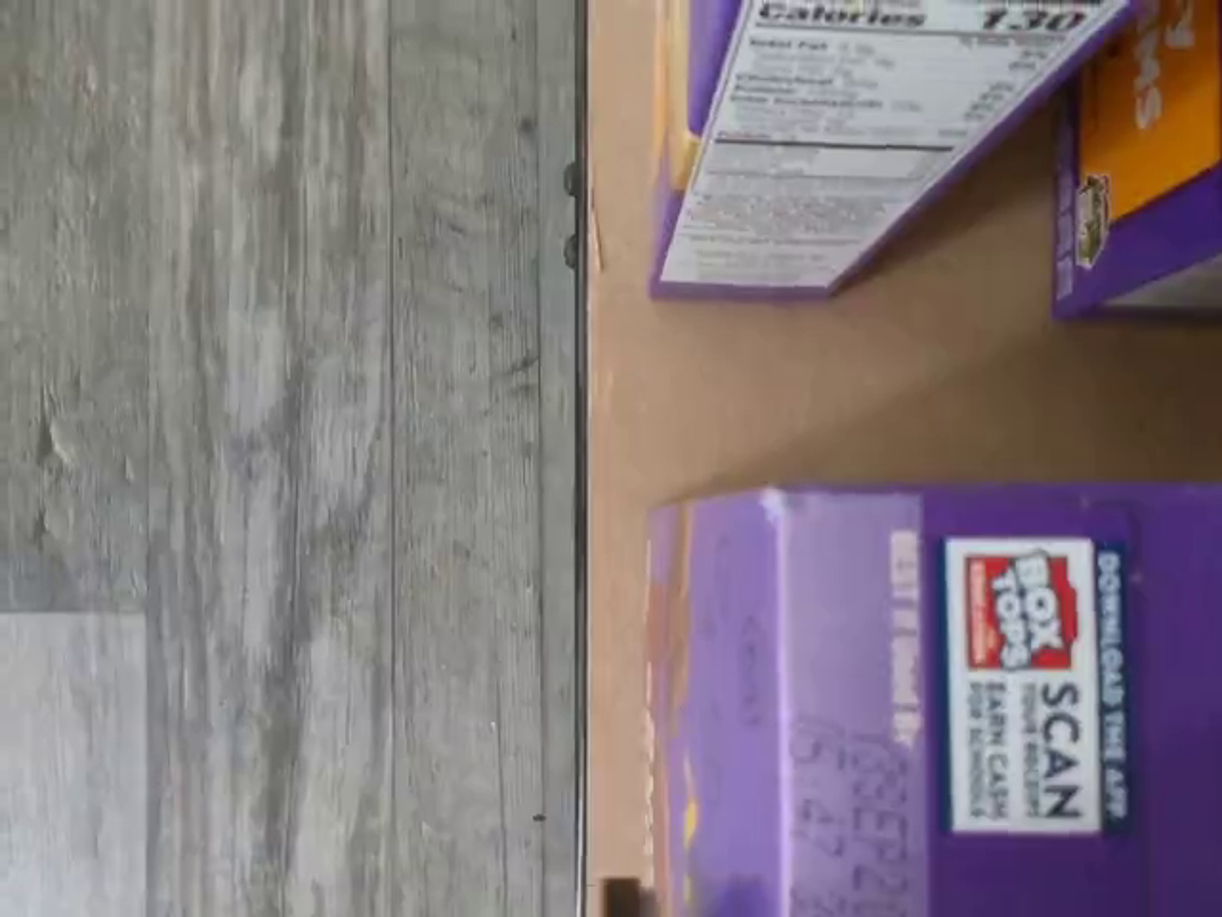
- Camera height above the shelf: 30.2 cm.
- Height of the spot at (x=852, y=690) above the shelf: 20.3 cm.
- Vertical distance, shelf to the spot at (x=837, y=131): 13.5 cm.
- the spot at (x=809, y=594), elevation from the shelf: 20.3 cm.
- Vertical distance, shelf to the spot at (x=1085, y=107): 2.3 cm.
